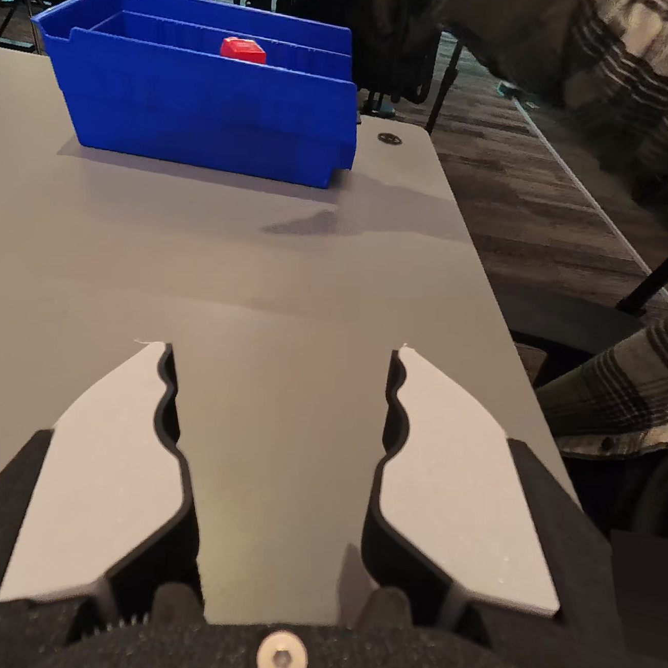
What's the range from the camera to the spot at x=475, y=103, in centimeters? 362.5 centimeters
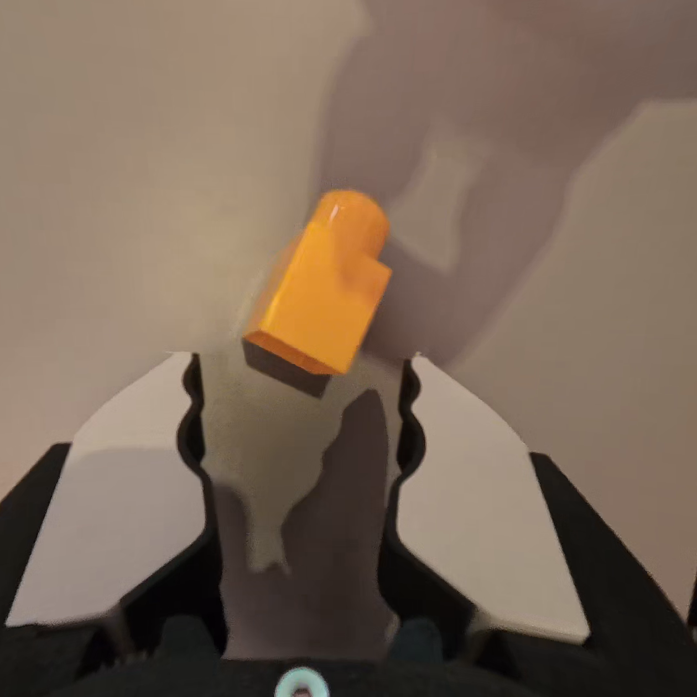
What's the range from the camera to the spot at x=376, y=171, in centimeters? 18.5 centimeters
